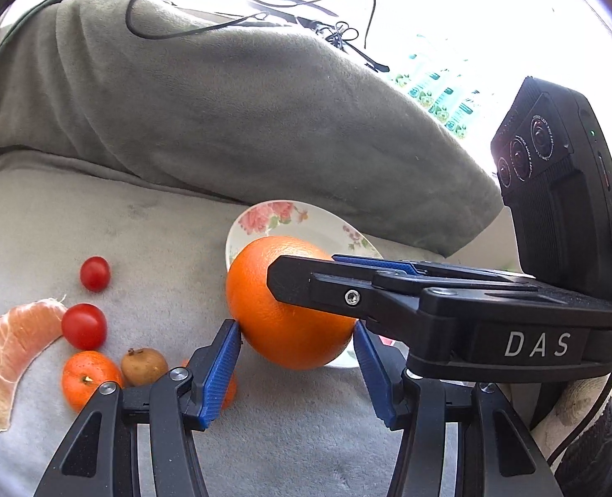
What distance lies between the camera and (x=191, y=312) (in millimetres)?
169

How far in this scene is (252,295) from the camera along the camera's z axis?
0.359 feet

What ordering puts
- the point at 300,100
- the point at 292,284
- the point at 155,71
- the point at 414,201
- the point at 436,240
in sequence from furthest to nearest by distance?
the point at 436,240
the point at 414,201
the point at 300,100
the point at 155,71
the point at 292,284

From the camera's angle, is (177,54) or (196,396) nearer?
(196,396)

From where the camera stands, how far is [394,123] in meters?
0.24

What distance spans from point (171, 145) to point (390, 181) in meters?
0.26

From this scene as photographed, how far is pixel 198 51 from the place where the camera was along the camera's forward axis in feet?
0.45

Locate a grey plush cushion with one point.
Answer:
(74, 231)

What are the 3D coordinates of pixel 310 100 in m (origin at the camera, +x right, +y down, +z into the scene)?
(0.005, -0.131, 0.198)

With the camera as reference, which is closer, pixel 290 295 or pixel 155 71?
pixel 290 295

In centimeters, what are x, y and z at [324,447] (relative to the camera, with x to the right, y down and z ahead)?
(1.4, 14.0, 13.9)

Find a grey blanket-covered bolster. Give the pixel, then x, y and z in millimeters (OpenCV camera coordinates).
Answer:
(239,106), at (-55, -121, 188)

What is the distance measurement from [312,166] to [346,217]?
0.10m

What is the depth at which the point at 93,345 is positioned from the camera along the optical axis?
10.6 cm

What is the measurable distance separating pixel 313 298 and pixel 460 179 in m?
0.34

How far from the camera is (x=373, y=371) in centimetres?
8.6

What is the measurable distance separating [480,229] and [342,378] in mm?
403

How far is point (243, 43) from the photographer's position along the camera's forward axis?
142mm

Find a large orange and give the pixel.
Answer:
(290, 310)

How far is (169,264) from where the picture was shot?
0.607 feet

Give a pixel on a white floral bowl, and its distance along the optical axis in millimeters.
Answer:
(273, 218), 251 millimeters

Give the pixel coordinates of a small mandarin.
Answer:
(90, 378)

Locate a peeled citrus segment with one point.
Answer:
(11, 352)
